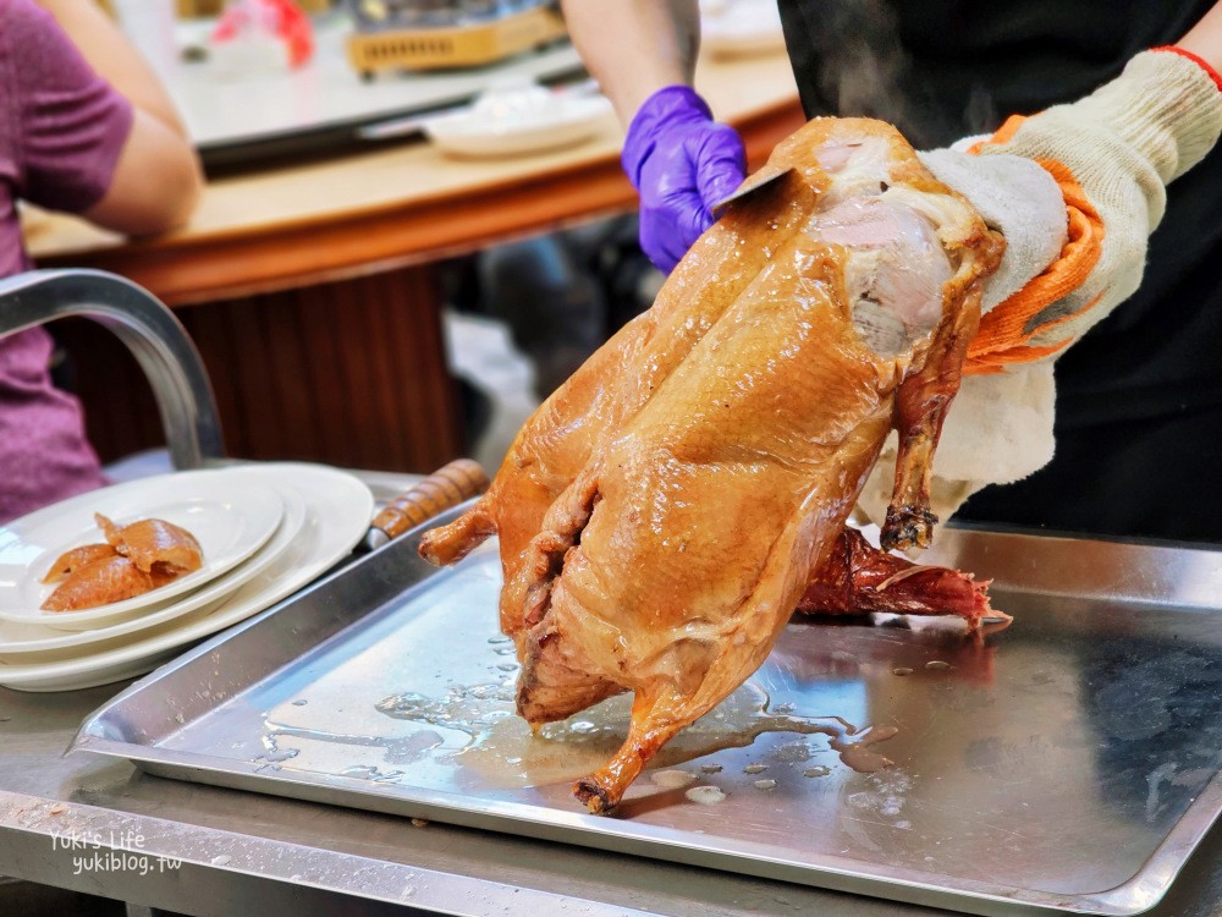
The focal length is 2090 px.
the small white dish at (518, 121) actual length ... 0.2 m
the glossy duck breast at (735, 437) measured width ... 0.2 m
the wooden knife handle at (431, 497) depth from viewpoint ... 1.4 m
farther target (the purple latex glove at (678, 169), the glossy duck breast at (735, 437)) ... the purple latex glove
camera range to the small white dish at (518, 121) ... 2.3 m
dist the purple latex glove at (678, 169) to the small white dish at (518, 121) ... 0.9 m
